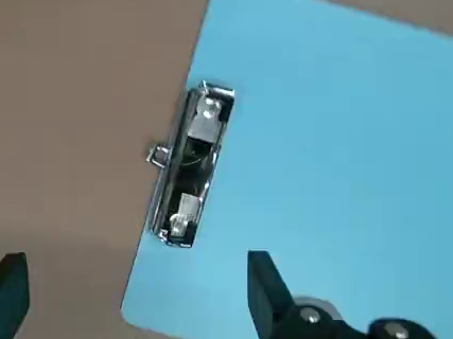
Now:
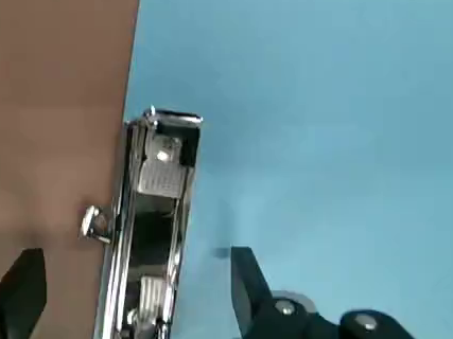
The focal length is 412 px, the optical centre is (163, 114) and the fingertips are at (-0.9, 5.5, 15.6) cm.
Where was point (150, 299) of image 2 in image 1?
[185, 209]
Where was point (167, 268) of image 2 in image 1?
[199, 188]
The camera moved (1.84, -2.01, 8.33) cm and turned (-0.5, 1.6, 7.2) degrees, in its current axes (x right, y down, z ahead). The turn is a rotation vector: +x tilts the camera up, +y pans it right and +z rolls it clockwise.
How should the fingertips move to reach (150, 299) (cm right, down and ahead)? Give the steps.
Same point in image 1: (185, 209)
Lens distortion: small
With the camera's turn undone = (185, 209) rotated by (0.5, -1.6, -7.2) degrees = (185, 202)
Shift in y = 202 − 299 = -97 px
Pixels from centre = 202 − 114 = 88 px
Depth = (focal length × move down − pixels from centre × move ahead) / shift = (412 × (-2.01) − 88 × 8.33) / (-97) = (-828.12 − 733.04) / (-97) = -1561.16 / (-97) = 16.1 cm
Right of the camera = (x − centre x) × depth / focal length = (150 − 163) × 16.1 / 412 = -0.5 cm
Down from the camera = (y − centre y) × depth / focal length = (299 − 114) × 16.1 / 412 = 7.2 cm
From the fingertips = (right, down, depth) − fingertips = (-0.5, 7.2, 16.1) − (-0.9, 5.5, 15.6) = (0.4, 1.7, 0.5) cm
Is that point where the fingertips would close? no
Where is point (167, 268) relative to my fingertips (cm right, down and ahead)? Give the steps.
Same point in image 1: (199, 188)
Lens distortion: small
With the camera's turn undone = (199, 188) rotated by (0.5, -1.6, -7.2) degrees = (196, 180)
Shift in y = 180 − 268 = -88 px
Pixels from centre = 180 − 114 = 66 px
Depth = (focal length × move down − pixels from centre × move ahead) / shift = (412 × (-2.01) − 66 × 8.33) / (-88) = (-828.12 − 549.78) / (-88) = -1377.9 / (-88) = 15.7 cm
Right of the camera = (x − centre x) × depth / focal length = (167 − 163) × 15.7 / 412 = 0.2 cm
Down from the camera = (y − centre y) × depth / focal length = (268 − 114) × 15.7 / 412 = 5.9 cm
From the fingertips = (right, down, depth) − fingertips = (0.2, 5.9, 15.7) − (-0.9, 5.5, 15.6) = (1.1, 0.4, 0.1) cm
Is that point where the fingertips would close? yes
